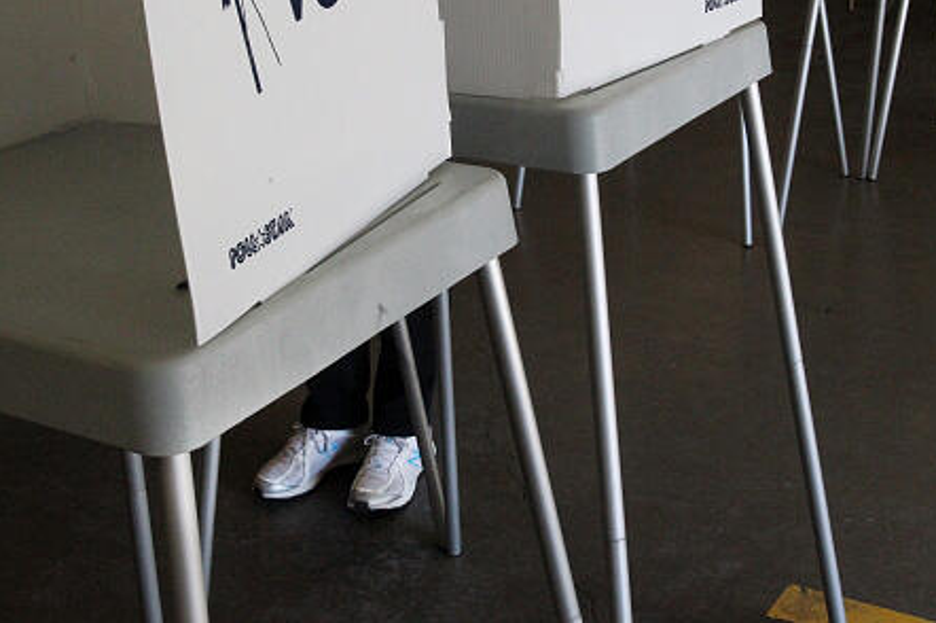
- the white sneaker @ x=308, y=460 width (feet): 0.4
